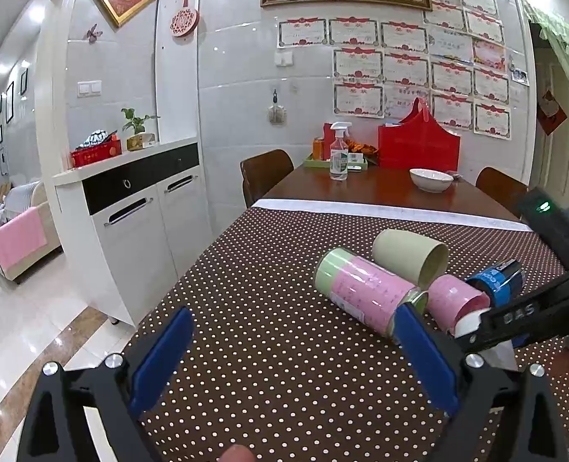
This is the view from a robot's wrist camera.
- The surface at [336, 102] — depth (centimetres)? Just the number.
= 125
- The surface at [237, 443] — depth (centimetres)? Just the number.
= 16
- The surface at [383, 52] — depth (centimetres)? Just the number.
= 105
- The surface at [192, 148] — depth (centimetres)? Just the number.
= 144
- The surface at [291, 246] — depth (centimetres)? Just the number.
= 48
- The surface at [330, 110] — depth (centimetres)? Just the number.
= 127
- In three-dimensional space, how far apart are the surface at [219, 217] and the surface at [330, 110] (centimetres)? Just the number.
= 100
